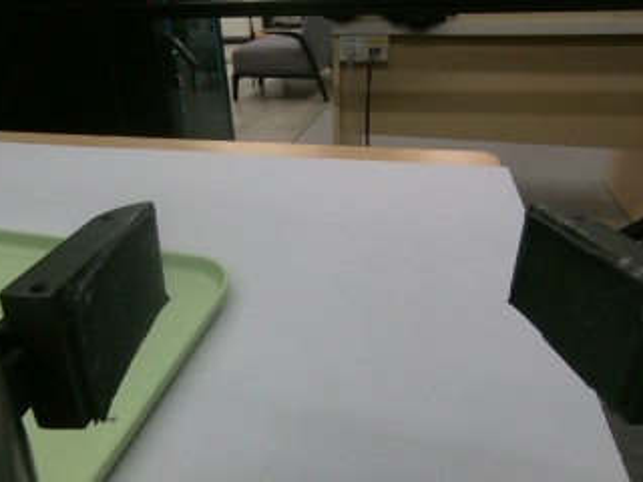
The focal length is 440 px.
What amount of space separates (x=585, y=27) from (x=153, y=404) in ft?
5.061

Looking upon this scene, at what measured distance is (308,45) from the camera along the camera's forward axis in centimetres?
294.3

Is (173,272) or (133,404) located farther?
(173,272)

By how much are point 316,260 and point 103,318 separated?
24.6 cm

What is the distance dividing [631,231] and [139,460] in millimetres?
1477

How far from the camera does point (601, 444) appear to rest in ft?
0.621

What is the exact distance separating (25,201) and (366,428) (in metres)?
0.396

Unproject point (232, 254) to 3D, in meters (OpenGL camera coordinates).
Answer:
(-0.068, -0.010, -0.331)

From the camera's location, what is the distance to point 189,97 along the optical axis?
1.810 metres

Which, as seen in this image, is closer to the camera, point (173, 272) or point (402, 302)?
point (402, 302)

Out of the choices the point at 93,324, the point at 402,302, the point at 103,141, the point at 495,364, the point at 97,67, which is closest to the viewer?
the point at 93,324

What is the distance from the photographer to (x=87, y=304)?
72mm

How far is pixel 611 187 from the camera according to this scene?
1.896 meters

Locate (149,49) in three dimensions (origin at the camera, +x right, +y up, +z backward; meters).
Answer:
(-0.558, 0.623, -1.402)

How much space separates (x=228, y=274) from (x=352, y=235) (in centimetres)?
11.0

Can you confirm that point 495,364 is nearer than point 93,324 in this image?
No

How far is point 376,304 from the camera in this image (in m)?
0.277

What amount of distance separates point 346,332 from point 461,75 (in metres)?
1.376

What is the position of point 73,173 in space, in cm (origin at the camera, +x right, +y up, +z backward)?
(-27.1, 7.4, -47.0)

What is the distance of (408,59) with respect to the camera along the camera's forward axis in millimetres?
1428

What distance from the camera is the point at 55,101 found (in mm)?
1268

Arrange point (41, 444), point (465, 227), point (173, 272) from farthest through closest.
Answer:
point (465, 227) → point (173, 272) → point (41, 444)

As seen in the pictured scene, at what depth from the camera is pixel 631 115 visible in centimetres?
138.3
